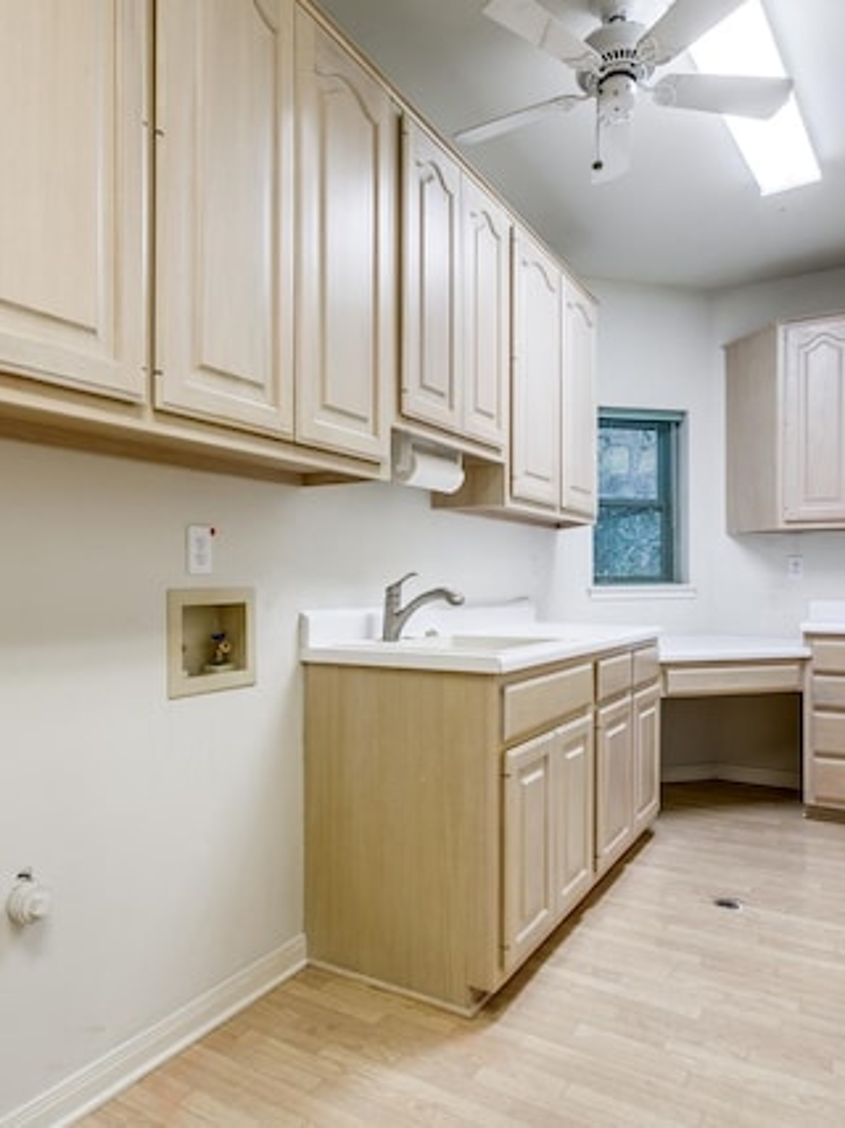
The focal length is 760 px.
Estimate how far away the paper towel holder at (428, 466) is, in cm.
238.3
